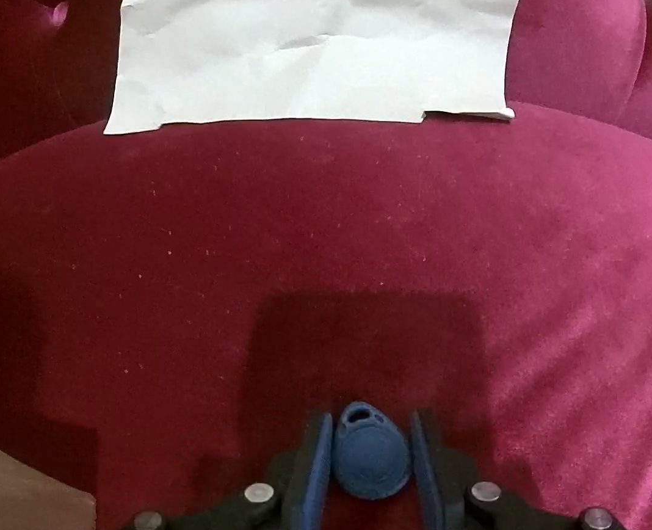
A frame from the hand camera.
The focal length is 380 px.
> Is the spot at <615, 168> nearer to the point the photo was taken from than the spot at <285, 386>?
no
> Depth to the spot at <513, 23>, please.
0.219m from the camera.
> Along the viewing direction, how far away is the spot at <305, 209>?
It's roughly 0.184m from the lens.
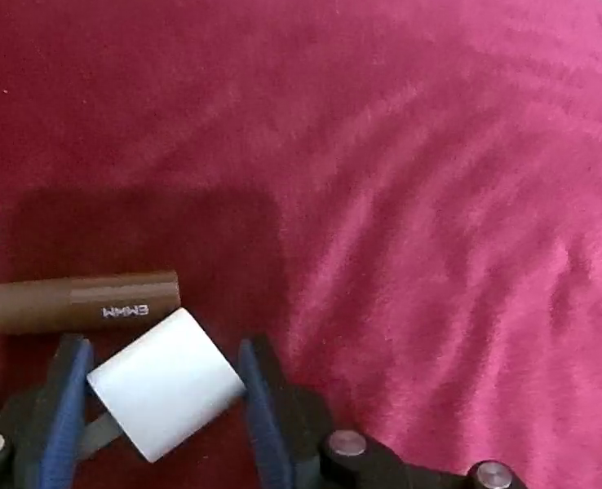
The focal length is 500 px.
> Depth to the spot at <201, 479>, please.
0.142m from the camera.
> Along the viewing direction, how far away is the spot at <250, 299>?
It's roughly 0.168m from the lens.
